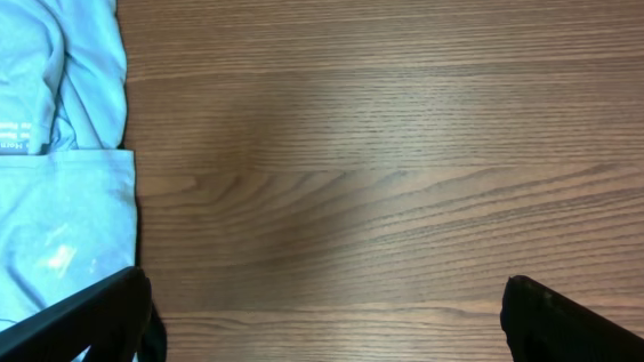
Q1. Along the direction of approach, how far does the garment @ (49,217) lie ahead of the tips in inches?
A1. 6.9 in forward.

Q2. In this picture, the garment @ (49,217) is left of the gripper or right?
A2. Going by the photo, left.

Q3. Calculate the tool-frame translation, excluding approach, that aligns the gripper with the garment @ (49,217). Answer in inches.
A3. You'd move 9.0 in left and 4.1 in down.

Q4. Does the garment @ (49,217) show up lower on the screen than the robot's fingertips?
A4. No.

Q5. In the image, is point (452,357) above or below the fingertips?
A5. In the image, point (452,357) is below the fingertips.

